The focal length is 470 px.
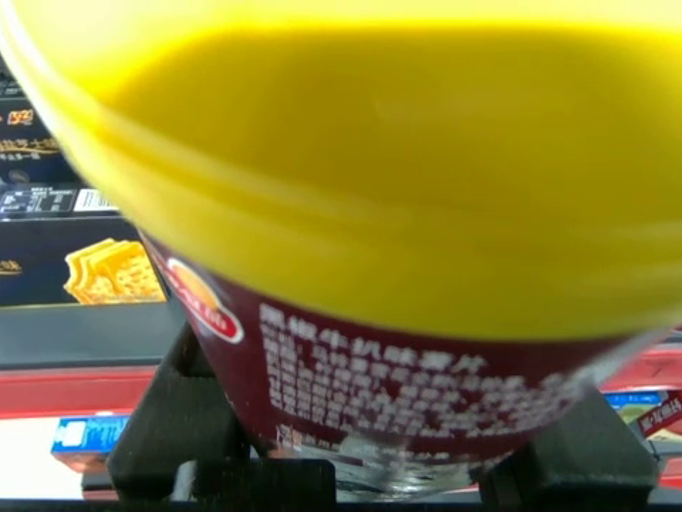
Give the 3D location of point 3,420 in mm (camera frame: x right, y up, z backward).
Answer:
(-267, -130, -346)

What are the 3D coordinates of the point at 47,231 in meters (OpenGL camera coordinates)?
(-0.195, 0.017, -0.295)

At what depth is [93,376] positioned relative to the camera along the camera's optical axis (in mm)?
338

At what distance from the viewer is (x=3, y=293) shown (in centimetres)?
33.9

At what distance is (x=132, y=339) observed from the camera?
35.4cm

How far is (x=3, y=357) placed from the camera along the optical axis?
331mm

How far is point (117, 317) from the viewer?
0.363m

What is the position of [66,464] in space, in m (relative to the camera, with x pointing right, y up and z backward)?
(-0.380, -0.288, -0.610)

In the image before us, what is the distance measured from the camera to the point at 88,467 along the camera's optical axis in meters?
0.617

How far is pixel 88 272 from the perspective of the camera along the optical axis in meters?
0.334

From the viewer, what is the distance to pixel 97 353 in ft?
1.124

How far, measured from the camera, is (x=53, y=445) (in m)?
0.586
